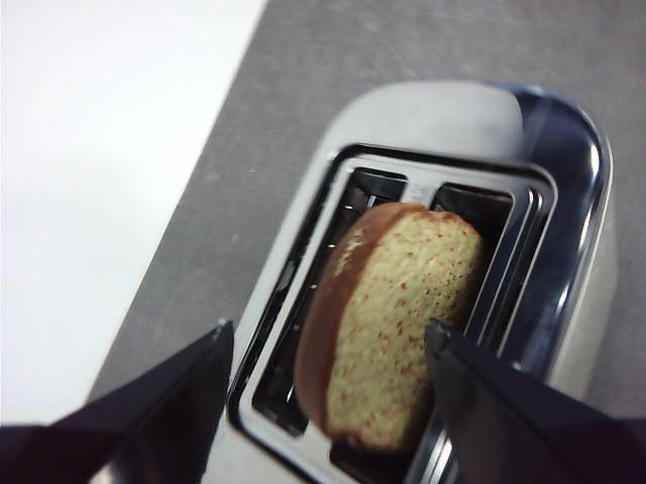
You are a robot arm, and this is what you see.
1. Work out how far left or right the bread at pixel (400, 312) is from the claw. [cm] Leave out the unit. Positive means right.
3.0
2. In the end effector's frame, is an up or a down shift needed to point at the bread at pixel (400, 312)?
down
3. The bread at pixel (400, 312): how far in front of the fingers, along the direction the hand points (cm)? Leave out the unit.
5.7
